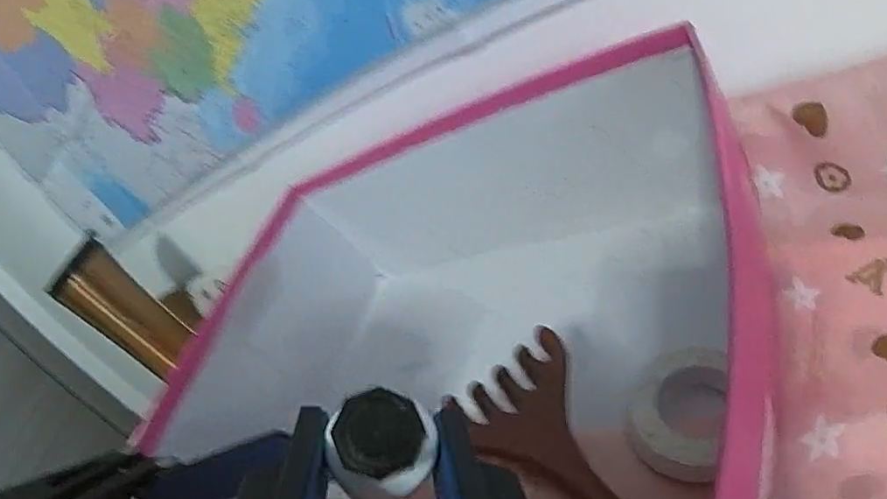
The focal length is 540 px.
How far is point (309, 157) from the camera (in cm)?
41.6
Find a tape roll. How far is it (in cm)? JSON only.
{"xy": [679, 456], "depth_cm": 16.0}
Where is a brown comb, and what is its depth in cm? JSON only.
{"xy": [533, 440], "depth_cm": 18.7}
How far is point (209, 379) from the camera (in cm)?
32.0
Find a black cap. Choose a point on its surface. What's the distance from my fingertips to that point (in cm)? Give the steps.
Where the fingertips would meet: at (382, 437), depth ≈ 12.9 cm
Black cap: at (378, 432), depth ≈ 11.7 cm
Ahead = object depth − fingertip depth = 11.7 − 12.9 = -1.2 cm
Right of the fingertips ≈ -0.1 cm
Down from the fingertips ≈ -0.5 cm
Total distance = √(ahead² + right² + down²) = √((-1.2)² + (-0.1)² + (-0.5)²) = 1.3 cm
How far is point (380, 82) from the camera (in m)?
0.332
